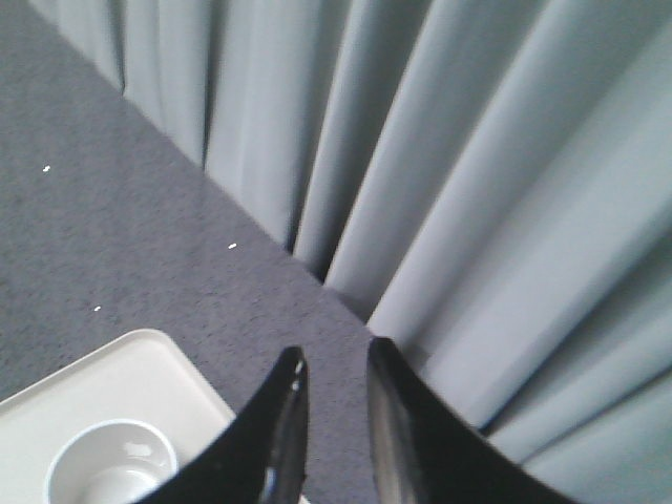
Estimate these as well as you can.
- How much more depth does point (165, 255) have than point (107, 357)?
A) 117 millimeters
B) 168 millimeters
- A) 117 millimeters
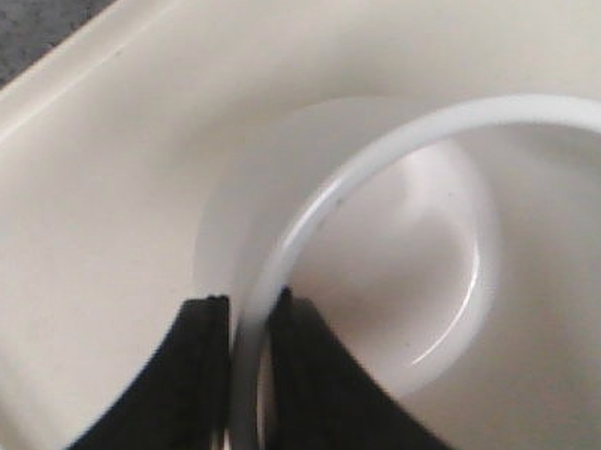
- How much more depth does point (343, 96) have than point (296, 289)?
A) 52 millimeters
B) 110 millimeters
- A) 52 millimeters
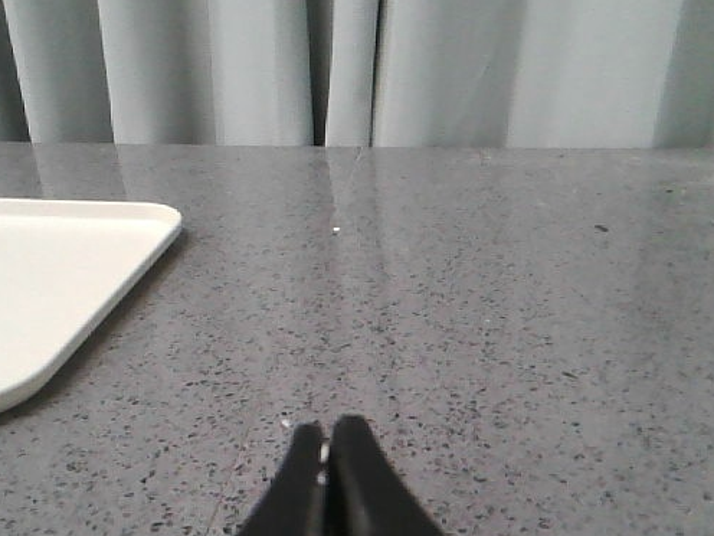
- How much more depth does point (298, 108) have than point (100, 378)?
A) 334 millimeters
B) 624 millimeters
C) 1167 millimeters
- A) 334 millimeters
